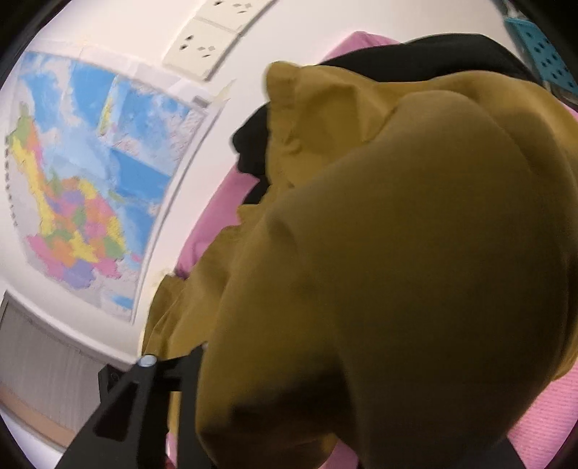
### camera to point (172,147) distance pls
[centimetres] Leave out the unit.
30

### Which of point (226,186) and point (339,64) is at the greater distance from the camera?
point (226,186)

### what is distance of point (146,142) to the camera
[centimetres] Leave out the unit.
28

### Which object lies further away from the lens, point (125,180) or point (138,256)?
point (138,256)

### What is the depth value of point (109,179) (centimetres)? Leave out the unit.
31

